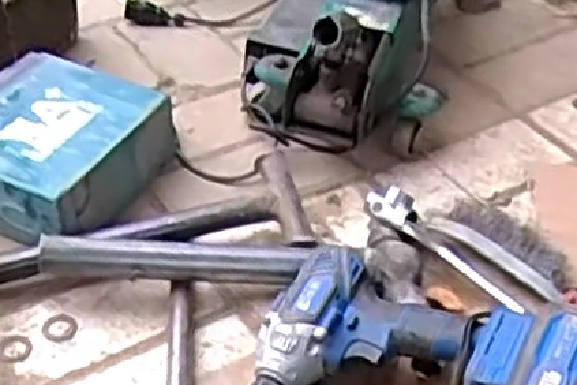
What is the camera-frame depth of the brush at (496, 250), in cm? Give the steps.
Edge pixels: (427, 213), (563, 300)
True span parallel to the image plane ~ 14.1 cm
Span in pixels = sqrt((563 - 427)**2 + (300 - 213)**2) = 161 px
Focal length ~ 910 px
Distance from the camera = focal length * true span / span in pixels = 910 * 14.1 / 161 = 79.7 cm
